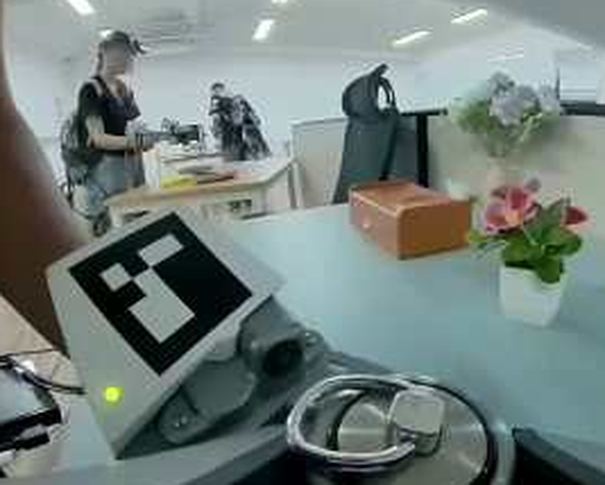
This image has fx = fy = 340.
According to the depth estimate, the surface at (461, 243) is fifty-two centimetres from the camera.
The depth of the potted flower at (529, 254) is twenty-six centimetres.
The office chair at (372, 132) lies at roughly one hundred nine centimetres from the camera.
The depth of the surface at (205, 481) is seven centimetres.
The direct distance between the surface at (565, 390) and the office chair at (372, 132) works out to one hundred one centimetres.
